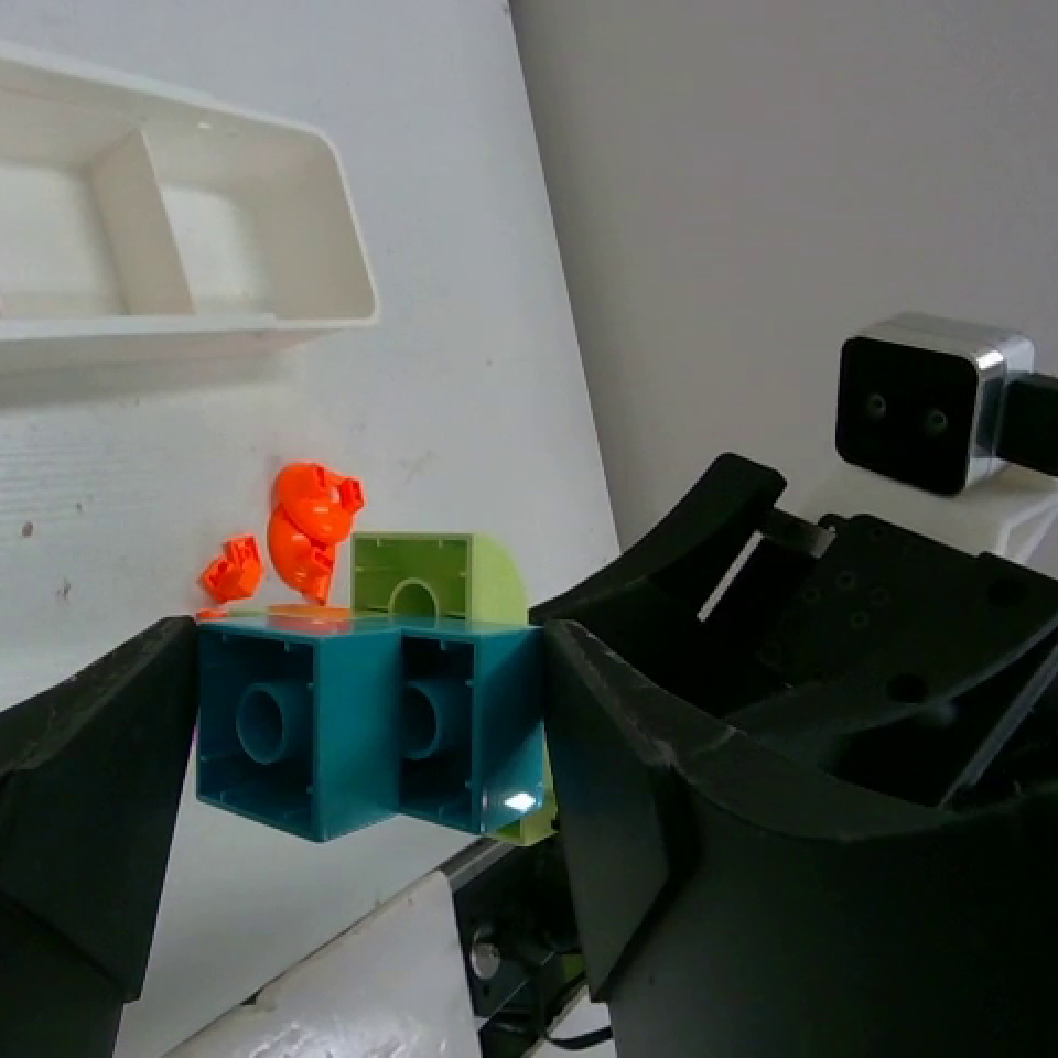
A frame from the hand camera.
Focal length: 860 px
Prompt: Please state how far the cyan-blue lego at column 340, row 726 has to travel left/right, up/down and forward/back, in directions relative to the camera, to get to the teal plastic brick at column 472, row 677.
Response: right: 21 mm / up: 7 mm / forward: 6 mm

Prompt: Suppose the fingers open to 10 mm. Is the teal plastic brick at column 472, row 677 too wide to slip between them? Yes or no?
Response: yes

